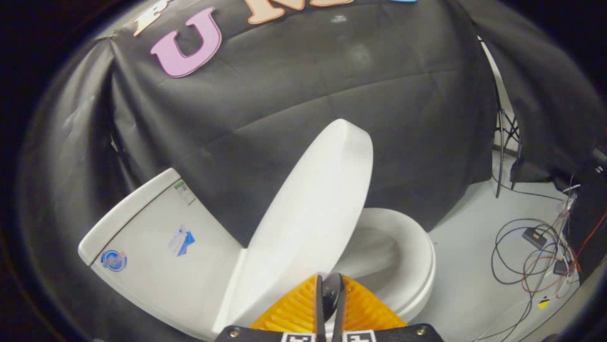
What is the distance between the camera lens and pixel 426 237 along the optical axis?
313 millimetres

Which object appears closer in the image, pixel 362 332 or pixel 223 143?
pixel 362 332

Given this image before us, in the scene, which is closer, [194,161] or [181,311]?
[181,311]

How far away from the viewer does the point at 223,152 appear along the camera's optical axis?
0.717 meters

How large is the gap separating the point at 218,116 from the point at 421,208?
0.873 m

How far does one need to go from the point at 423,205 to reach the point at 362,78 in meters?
0.598

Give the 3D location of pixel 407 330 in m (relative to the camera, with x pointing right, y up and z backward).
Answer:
(0.041, -0.073, -0.050)

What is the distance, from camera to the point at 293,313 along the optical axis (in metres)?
0.080

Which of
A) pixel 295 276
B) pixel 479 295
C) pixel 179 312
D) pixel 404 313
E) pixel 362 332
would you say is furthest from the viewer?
pixel 479 295

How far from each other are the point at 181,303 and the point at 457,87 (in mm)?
1050

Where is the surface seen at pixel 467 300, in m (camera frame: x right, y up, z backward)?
(0.457, -0.402, -0.324)

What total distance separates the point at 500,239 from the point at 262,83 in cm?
103.2

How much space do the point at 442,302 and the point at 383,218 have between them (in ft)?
1.233

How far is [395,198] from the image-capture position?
2.357ft

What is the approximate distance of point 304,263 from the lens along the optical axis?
129 millimetres

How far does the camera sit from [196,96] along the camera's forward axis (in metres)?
0.642

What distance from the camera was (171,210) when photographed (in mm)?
399

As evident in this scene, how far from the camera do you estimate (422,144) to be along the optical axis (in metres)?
0.622

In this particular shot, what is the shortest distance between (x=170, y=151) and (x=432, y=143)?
39.30 inches

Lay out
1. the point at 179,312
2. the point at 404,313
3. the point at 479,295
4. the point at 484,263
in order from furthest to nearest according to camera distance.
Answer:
the point at 484,263 > the point at 479,295 > the point at 179,312 > the point at 404,313

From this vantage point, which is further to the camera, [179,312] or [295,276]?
[179,312]

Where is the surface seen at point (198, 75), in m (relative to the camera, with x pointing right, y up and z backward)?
(-0.393, 0.417, -0.608)

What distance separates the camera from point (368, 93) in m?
0.581
